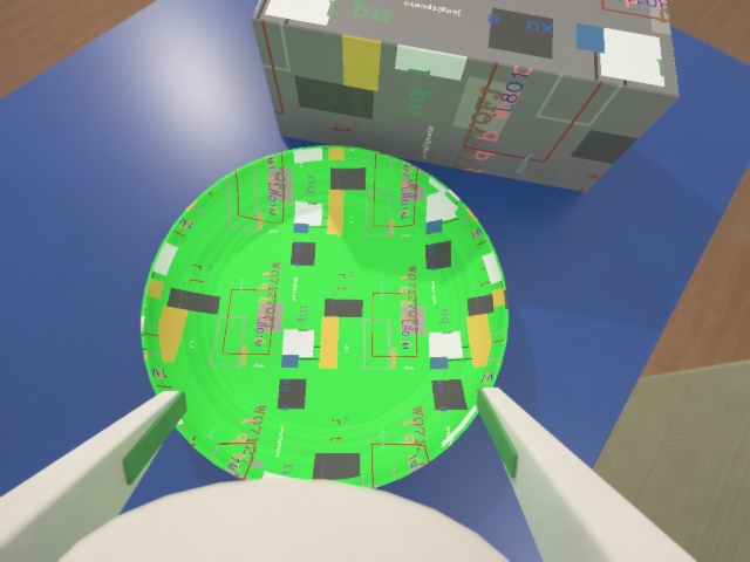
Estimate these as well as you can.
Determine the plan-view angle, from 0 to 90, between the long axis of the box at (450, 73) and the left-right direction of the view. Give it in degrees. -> 10
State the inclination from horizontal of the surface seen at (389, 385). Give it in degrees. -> 0
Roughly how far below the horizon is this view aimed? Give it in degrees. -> 69
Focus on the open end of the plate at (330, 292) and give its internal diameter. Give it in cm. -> 21.4
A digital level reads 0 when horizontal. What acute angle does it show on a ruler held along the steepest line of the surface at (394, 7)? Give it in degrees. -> 0
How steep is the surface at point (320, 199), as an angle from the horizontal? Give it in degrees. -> 30
